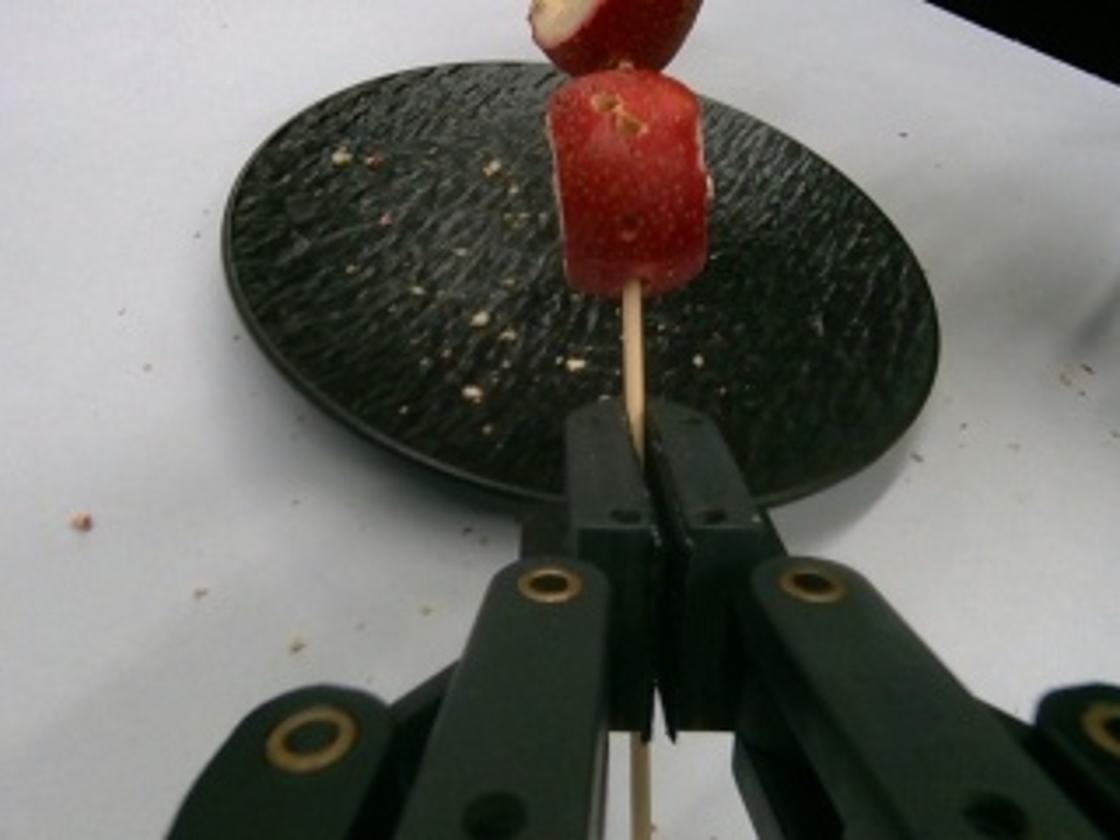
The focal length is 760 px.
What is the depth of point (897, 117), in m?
0.363
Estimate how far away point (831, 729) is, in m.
0.055
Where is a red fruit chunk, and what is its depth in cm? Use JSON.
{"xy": [631, 183], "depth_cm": 9.2}
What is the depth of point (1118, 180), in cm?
35.4
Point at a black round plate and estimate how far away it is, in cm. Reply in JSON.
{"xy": [414, 316], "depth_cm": 20.6}
